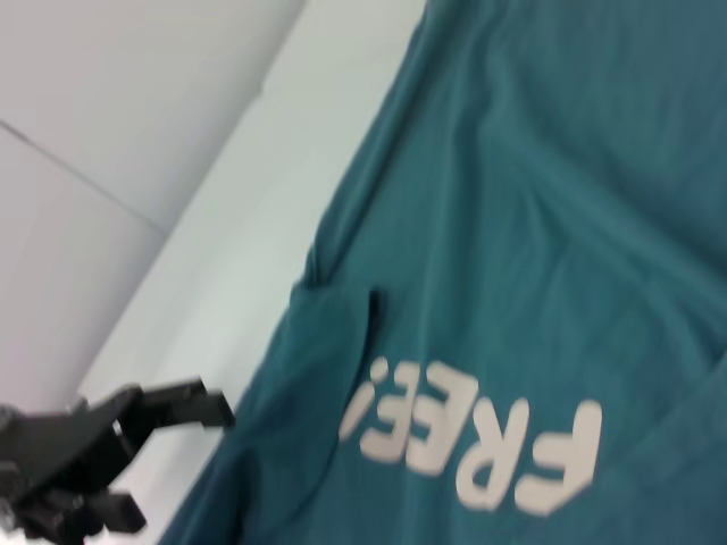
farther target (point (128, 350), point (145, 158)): point (145, 158)
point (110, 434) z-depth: 0.440 m
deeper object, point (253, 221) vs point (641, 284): point (253, 221)
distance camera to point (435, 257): 0.424 m
